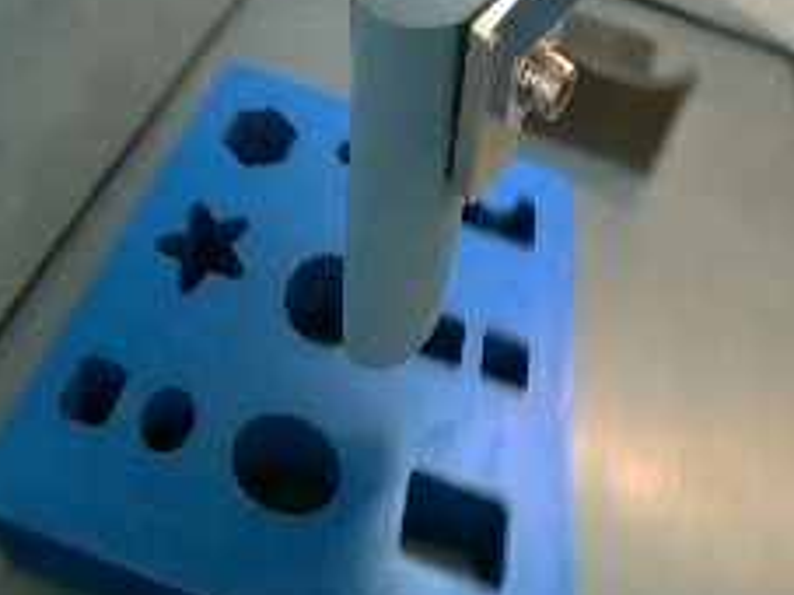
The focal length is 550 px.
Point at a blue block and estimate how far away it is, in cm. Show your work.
Pixel: (197, 449)
Edges: (81, 305), (567, 474)
Size in pixels = sqrt((567 - 81)^2 + (474 - 305)^2) = 515 px
Real size: about 22.4 cm
Depth = focal length * real size / size in pixels = 550 * 22.4 / 515 = 23.9 cm
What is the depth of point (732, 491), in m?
0.30
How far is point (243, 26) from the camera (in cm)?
46.9
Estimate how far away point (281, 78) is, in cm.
35.4
